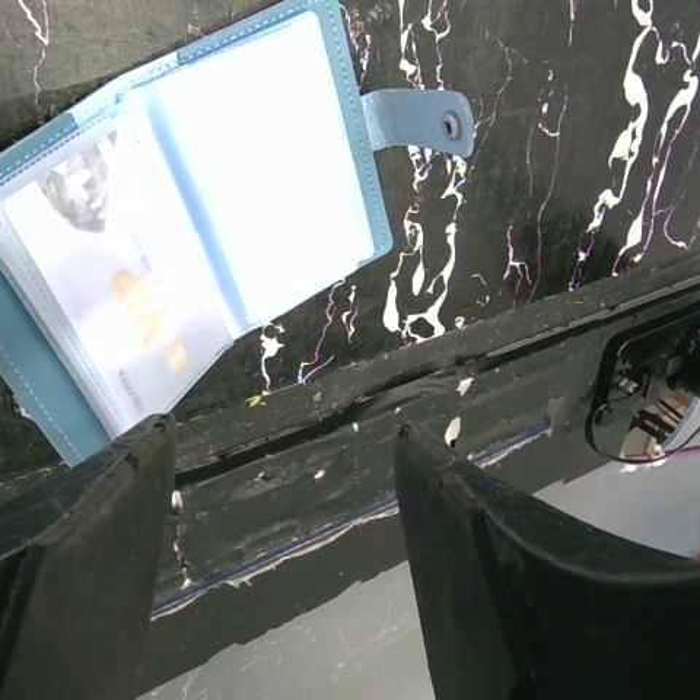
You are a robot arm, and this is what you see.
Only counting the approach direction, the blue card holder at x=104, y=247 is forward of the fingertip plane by 60 mm.
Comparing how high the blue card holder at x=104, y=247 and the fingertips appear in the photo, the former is higher.
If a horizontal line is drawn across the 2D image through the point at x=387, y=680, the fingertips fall above it.
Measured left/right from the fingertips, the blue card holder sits 53 mm to the left.
